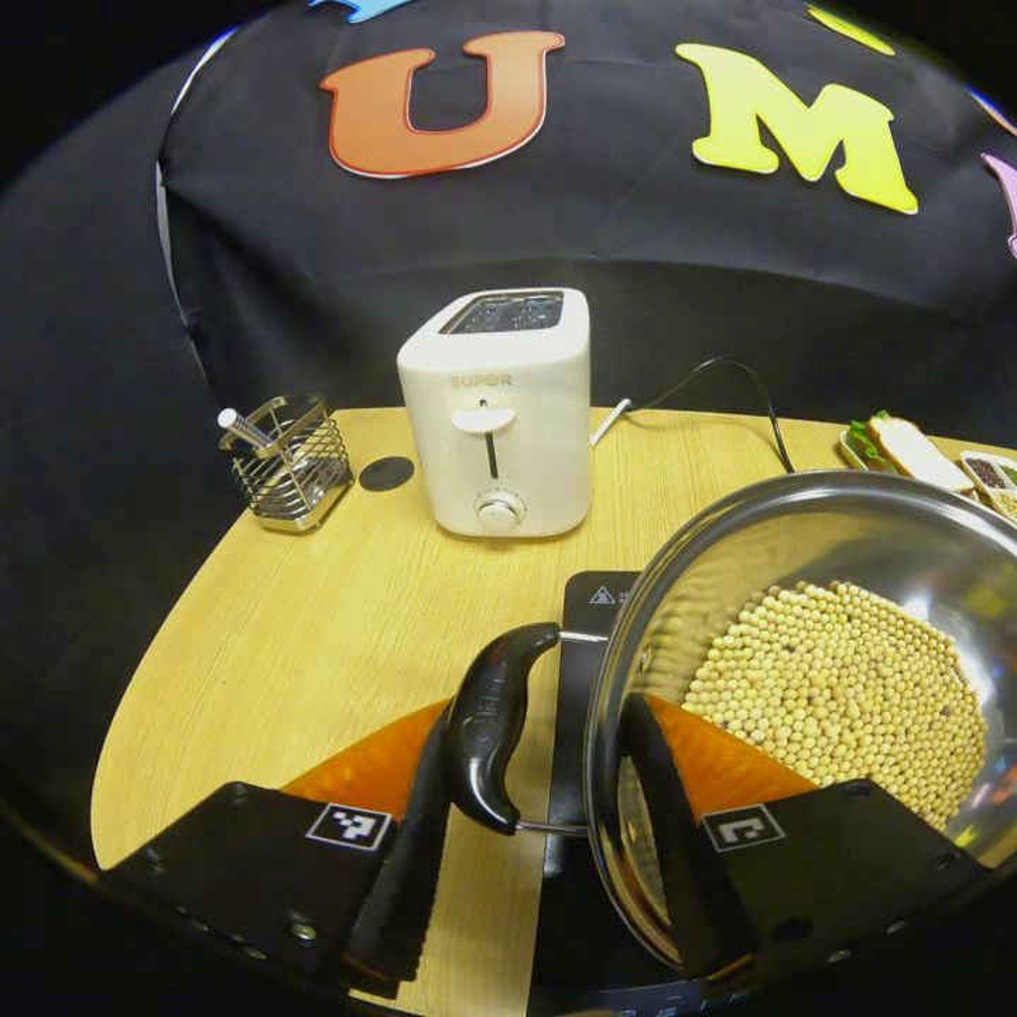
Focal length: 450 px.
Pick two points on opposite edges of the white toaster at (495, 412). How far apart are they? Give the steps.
Physical span ≈ 10.7 cm
Opposite edges: (410, 415), (589, 410)
Apparent span = sqrt((589 - 410)^2 + (415 - 410)^2) = 179 px
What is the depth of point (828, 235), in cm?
36.2
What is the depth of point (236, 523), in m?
0.33
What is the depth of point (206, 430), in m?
0.48
